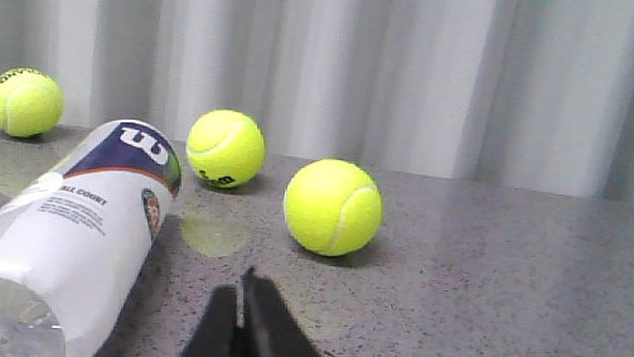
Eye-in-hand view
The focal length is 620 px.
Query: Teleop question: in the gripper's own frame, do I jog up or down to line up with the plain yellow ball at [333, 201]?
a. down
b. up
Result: a
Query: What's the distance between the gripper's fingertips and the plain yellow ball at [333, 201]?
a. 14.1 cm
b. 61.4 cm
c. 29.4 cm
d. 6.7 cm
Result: c
